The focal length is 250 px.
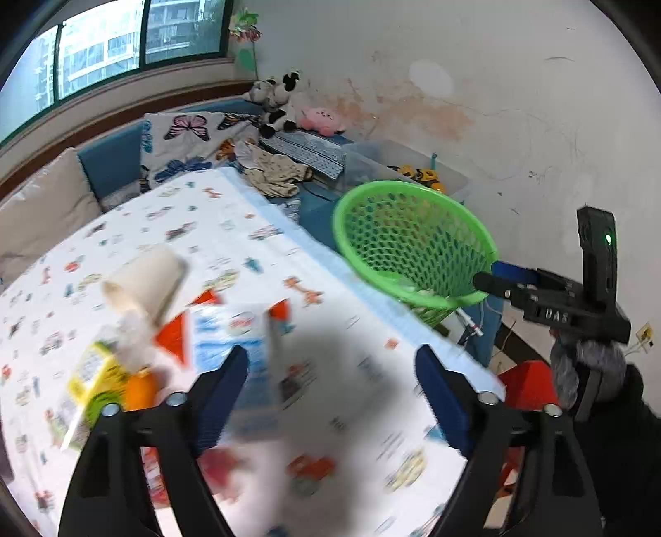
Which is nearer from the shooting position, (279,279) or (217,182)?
(279,279)

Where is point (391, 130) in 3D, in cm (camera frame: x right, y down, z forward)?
(26.6, -65.0, 93.9)

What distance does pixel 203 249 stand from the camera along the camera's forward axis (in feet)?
1.046

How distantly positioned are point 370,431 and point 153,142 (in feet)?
3.924

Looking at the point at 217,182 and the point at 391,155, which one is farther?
the point at 391,155

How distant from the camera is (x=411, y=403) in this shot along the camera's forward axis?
21.9 cm

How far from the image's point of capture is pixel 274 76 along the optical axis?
1.139 metres

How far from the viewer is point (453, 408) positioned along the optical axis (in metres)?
0.068

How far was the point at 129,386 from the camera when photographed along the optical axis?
0.151 m

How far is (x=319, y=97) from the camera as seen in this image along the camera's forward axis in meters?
1.068

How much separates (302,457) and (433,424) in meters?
0.128

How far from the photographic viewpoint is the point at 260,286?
0.291 meters

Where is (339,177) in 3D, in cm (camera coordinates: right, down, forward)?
(4.0, -41.7, 96.7)

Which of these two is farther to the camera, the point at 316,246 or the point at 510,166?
the point at 510,166

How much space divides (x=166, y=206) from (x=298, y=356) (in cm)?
36.6

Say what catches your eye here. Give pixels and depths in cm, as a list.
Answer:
- blue-and-white carton (231, 330): 17.5 cm

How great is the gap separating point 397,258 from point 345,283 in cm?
28.6

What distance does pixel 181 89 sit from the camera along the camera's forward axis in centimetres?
114.9
